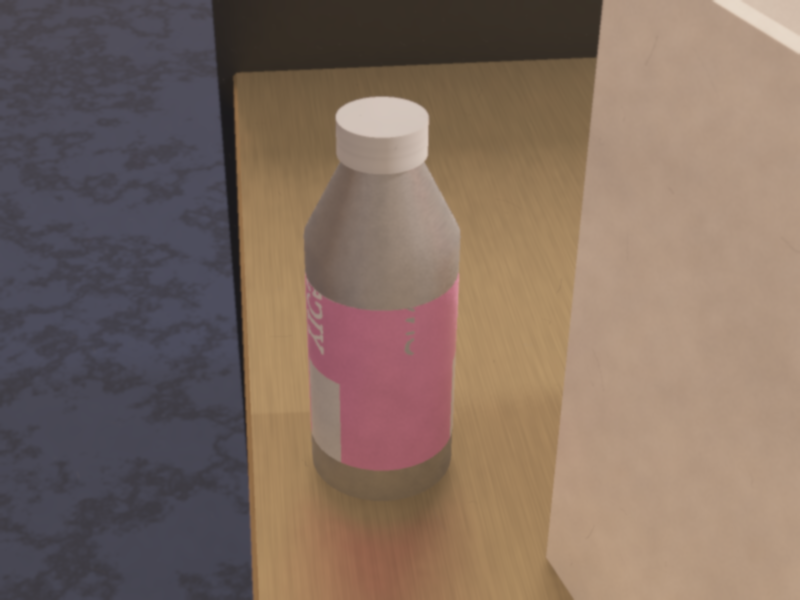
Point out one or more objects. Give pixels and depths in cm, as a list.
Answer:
- bottle [381,308]: 41.9 cm

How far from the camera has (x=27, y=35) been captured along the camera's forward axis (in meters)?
2.488

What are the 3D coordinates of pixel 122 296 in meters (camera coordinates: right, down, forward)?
(-0.379, -0.005, 1.727)

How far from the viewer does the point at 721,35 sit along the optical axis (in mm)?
284

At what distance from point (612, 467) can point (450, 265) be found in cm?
9.0

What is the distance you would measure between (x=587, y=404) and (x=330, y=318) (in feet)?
0.310

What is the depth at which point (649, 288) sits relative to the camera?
0.337 meters

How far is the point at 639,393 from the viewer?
35.4cm

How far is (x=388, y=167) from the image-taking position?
0.403 metres

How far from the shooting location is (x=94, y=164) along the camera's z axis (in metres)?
2.044

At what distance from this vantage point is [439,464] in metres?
0.471

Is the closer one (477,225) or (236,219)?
(477,225)

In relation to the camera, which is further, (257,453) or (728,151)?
(257,453)

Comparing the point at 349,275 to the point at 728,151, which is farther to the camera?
the point at 349,275

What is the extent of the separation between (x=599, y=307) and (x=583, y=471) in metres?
0.062

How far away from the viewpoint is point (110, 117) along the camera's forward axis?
2.188 metres

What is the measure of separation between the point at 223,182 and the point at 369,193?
1620mm

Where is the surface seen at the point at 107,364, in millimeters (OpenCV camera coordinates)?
(-370, 82, 1599)
